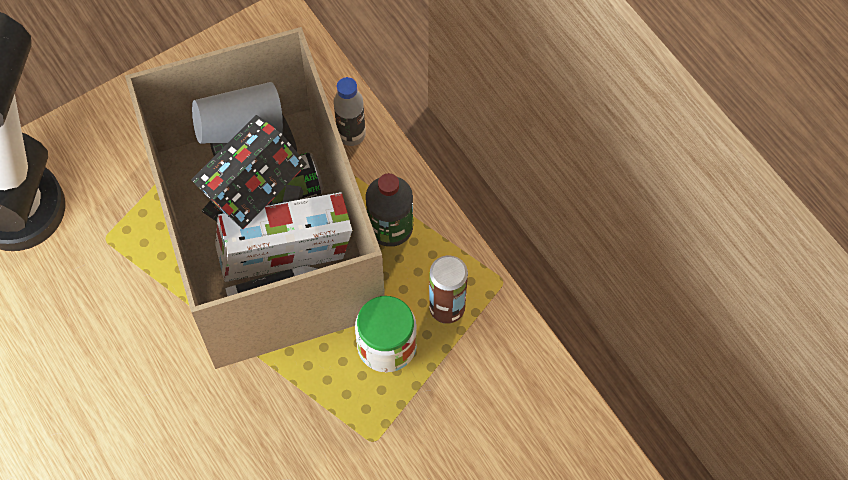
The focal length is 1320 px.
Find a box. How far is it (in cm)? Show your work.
Position in the image: (284, 237)
Endpoints: (216, 249), (350, 223)
Span in pixels = √((350 − 216)² + (249 − 223)²) = 136 px
Real span ≈ 19.2 cm
Distance = focal length × real span / span in pixels = 1320 × 19.2 / 136 = 186.4 cm
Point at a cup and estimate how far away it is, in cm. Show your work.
Position in the image: (235, 112)
Endpoints: (193, 122), (280, 106)
Span in pixels = √((280 − 193)² + (122 − 106)²) = 88 px
Real span ≈ 12.3 cm
Distance = focal length × real span / span in pixels = 1320 × 12.3 / 88 = 184.5 cm
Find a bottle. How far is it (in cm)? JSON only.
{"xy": [390, 209], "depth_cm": 190.5}
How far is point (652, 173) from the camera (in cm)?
205.9
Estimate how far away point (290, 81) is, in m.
2.011
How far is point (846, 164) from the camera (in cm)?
283.0
